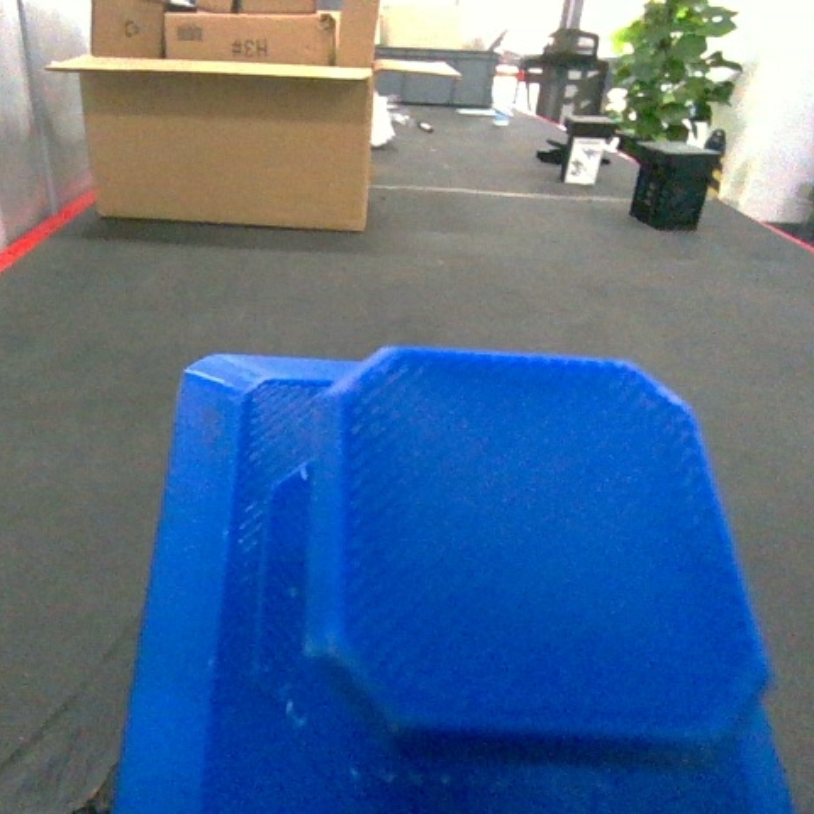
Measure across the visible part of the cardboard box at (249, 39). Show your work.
Physical span ≈ 26.8 cm
Opposite edges: (165, 39), (334, 39)
Apparent span = 334 − 165 = 169 px
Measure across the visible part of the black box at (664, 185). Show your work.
Physical span ≈ 12.4 cm
Opposite edges: (637, 183), (706, 189)
Apparent span = √((706 − 637)² + (189 − 183)²) = 69 px
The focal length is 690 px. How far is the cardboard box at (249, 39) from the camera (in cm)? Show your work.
Distance = focal length × physical span ÷ apparent span = 690 × 26.8 ÷ 169 = 109.4 cm
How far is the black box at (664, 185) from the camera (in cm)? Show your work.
Distance = focal length × physical span ÷ apparent span = 690 × 12.4 ÷ 69 = 124.0 cm
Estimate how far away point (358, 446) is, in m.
0.066
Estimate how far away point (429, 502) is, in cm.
6.6
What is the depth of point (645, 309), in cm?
91.5
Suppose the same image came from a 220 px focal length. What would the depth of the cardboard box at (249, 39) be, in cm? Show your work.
Distance = focal length × physical span ÷ apparent span = 220 × 26.8 ÷ 169 = 34.9 cm
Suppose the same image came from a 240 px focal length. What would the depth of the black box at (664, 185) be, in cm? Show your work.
Distance = focal length × physical span ÷ apparent span = 240 × 12.4 ÷ 69 = 43.1 cm
